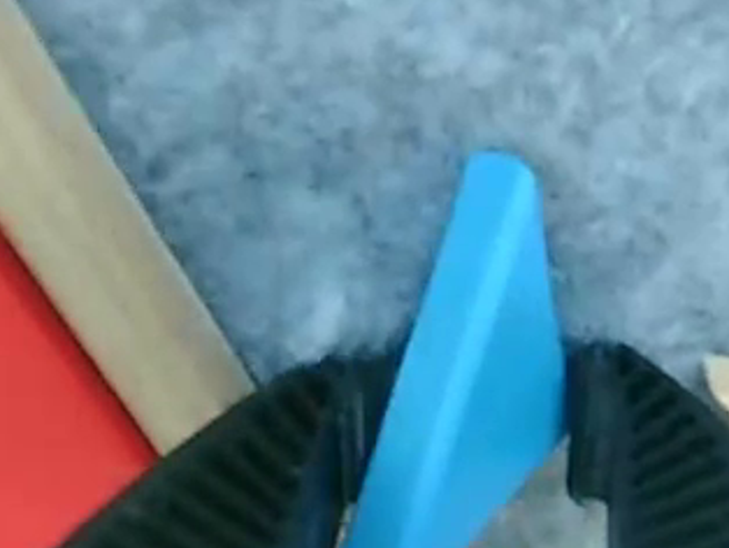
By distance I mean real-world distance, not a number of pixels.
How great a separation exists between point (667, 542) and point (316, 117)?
0.052 meters

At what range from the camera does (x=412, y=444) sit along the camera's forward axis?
10.3 cm

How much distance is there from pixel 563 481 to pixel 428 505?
0.027 m

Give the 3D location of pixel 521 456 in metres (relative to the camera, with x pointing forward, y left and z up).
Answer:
(0.111, -0.016, -0.019)

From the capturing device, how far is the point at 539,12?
0.319ft

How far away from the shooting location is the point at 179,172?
4.35 inches

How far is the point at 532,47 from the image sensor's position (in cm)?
9.9

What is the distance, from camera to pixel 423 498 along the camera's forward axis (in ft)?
0.338

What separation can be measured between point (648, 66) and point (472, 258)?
2.5 cm

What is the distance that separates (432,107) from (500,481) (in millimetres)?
39

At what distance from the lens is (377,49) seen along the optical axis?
101 millimetres

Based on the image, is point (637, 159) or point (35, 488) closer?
point (637, 159)

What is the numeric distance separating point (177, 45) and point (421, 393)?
42 millimetres

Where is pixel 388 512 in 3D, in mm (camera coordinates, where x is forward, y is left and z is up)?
(105, -3, -23)

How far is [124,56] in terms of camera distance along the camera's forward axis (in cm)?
10.5

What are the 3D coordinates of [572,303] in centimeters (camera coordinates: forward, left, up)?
(11.2, -2.2, -0.3)

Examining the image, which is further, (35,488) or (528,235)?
(35,488)

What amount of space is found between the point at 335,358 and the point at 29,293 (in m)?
0.033

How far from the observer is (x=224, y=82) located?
0.105 metres

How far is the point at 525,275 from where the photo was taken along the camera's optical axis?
0.101 metres
